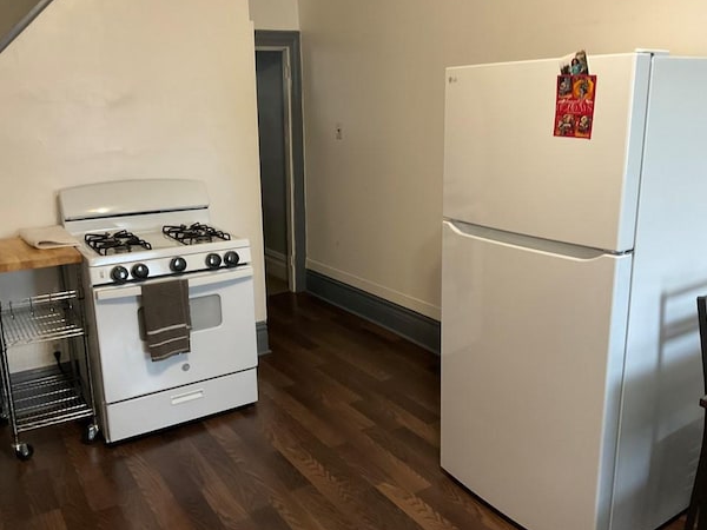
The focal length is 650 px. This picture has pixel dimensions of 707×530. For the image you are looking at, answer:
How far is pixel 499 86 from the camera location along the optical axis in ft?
6.96

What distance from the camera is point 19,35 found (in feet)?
9.67

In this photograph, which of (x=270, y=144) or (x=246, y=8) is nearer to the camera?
(x=246, y=8)

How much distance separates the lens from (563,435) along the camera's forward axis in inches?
83.9

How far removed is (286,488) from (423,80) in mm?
2361

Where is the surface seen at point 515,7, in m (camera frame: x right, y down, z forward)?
(0.78, -1.24, 3.14)

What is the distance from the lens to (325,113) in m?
4.67

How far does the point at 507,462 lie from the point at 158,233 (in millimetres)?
2002

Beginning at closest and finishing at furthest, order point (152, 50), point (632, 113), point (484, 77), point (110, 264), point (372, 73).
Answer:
1. point (632, 113)
2. point (484, 77)
3. point (110, 264)
4. point (152, 50)
5. point (372, 73)

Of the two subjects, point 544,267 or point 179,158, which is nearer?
point 544,267

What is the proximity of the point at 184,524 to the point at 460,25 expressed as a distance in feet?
9.02

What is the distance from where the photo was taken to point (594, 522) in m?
2.09

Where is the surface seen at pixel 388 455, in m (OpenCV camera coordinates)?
(0.15, 0.84, 2.86)

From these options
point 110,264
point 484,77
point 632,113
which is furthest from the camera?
point 110,264

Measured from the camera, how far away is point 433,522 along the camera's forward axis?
95.0 inches

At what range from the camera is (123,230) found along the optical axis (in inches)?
128

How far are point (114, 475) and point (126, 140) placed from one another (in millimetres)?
1642

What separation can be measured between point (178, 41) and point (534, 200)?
2.18m

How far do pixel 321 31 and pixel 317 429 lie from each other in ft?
9.26

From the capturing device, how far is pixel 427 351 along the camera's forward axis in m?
4.01

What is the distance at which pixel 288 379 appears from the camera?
3.64 m

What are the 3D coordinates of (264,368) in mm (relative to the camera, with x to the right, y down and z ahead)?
(-525, 608, 3804)
